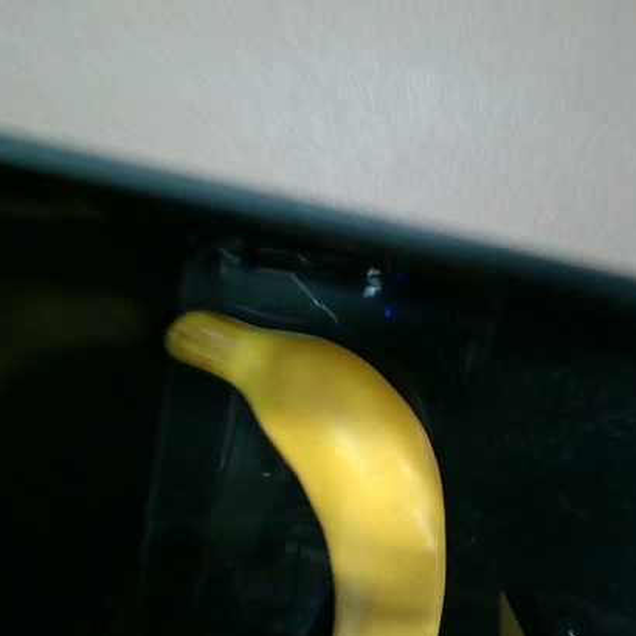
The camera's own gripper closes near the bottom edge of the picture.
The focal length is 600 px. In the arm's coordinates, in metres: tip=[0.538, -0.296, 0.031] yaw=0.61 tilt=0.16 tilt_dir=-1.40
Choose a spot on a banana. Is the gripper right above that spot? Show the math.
Banana: pixel (360, 512)
Going straight down, the gripper lands at: (330, 587)
Offset right in the image ≈ 0.009 m
Offset up in the image ≈ 0.023 m
Image right, in the arm's axes = (cos(yaw), sin(yaw)) = (cos(0.61), sin(0.61)) = (0.820, 0.573)
Image up, in the arm's axes = (-sin(yaw), cos(yaw)) = (-0.573, 0.820)
Move = offset right * image right + offset up * image up = 0.009 * (0.820, 0.573) + 0.023 * (-0.573, 0.820) = (-0.006, 0.024) m
Target = tip + move = (0.538, -0.296) + (-0.006, 0.024) = (0.532, -0.272) m
Distance to move = sqrt((-0.006)^2 + 0.024^2) = 0.025 m
Lined up (within 0.02 m)? 0.025 >= 0.02, so no
